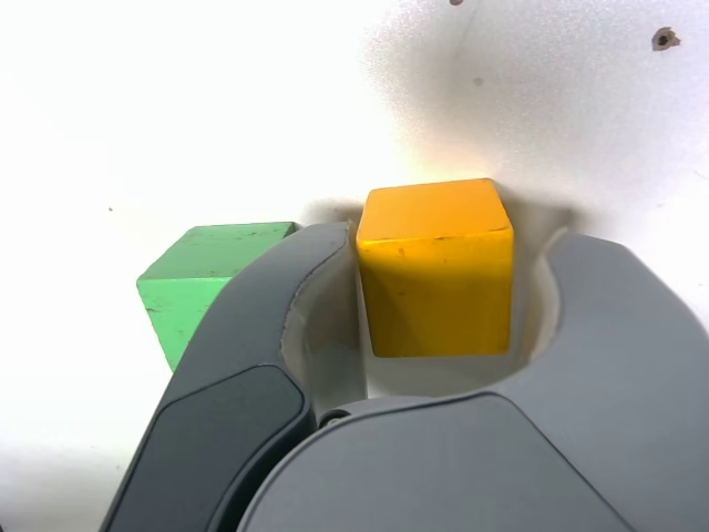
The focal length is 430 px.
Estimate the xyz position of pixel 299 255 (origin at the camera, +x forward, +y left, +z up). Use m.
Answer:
(0.105, 0.012, 0.003)

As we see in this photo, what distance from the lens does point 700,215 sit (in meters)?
0.138

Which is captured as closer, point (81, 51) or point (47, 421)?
point (81, 51)

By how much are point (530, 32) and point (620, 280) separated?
7.6cm

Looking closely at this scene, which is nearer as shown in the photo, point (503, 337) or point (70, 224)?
point (503, 337)

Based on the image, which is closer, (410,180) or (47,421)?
(410,180)

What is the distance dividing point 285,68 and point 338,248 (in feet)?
0.207

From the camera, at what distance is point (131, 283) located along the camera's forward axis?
18.0cm

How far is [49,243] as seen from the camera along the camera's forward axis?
17.5 centimetres

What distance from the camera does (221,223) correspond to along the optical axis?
16.0cm

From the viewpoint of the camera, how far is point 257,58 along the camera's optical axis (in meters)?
0.130

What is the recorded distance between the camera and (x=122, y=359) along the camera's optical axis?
0.204 metres

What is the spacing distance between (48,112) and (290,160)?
0.281 feet

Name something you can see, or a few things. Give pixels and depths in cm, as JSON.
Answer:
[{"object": "yellow cube", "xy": [435, 266], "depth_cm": 11.1}]

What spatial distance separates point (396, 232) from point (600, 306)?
52 millimetres

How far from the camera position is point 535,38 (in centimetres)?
11.9

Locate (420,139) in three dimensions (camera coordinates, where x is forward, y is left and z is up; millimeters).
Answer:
(137, -22, 40)

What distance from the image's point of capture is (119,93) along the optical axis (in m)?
0.141
